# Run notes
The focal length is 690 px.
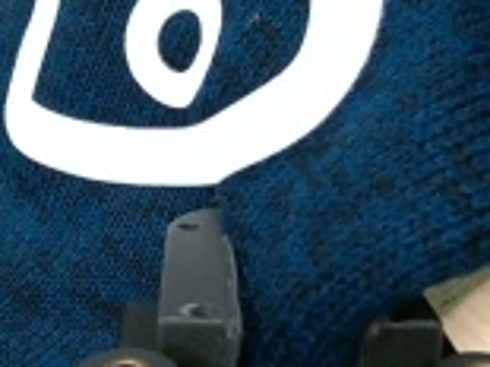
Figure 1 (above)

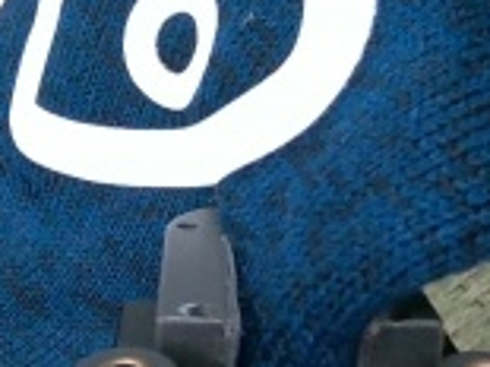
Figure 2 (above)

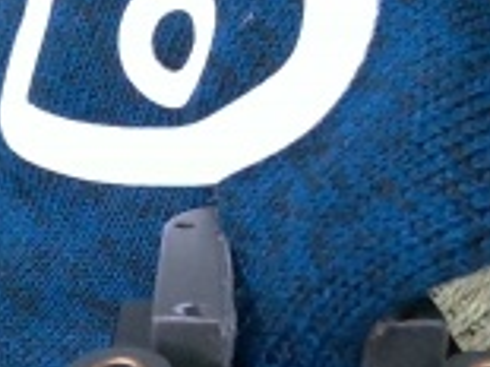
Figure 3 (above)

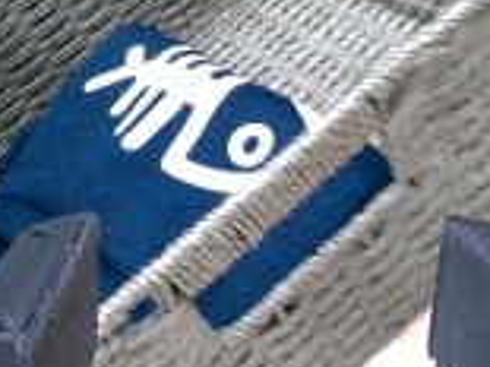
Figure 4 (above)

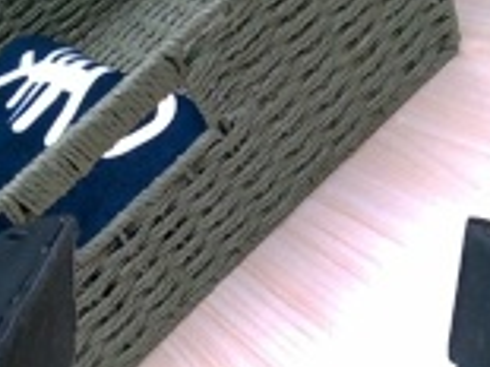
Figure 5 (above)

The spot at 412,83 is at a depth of 37 cm.
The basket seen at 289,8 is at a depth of 30 cm.
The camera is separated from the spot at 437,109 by 37 cm.
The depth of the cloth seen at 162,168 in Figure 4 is 31 cm.
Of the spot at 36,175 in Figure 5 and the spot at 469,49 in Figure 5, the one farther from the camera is the spot at 469,49 in Figure 5.
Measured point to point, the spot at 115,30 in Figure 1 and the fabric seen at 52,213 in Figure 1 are 4 cm apart.
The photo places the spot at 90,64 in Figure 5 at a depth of 39 cm.
